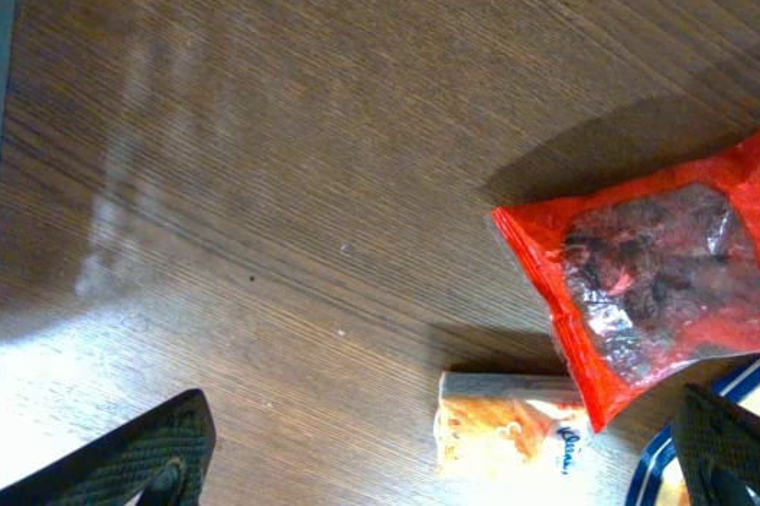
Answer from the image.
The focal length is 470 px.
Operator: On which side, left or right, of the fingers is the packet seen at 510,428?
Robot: That's right.
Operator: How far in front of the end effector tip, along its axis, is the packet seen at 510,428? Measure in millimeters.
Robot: Around 91 mm forward.
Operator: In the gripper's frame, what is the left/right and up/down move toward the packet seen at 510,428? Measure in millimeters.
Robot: Shift 32 mm right and 103 mm down.
